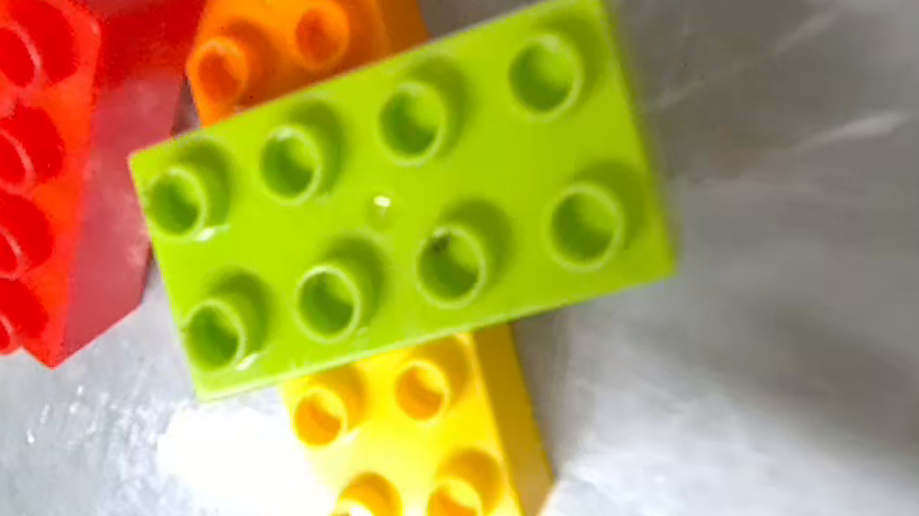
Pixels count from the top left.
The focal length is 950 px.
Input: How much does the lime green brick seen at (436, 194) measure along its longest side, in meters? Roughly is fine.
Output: 0.06 m
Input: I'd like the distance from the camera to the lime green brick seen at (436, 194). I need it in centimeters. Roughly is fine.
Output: 11 cm
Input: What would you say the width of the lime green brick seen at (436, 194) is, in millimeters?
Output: 31 mm
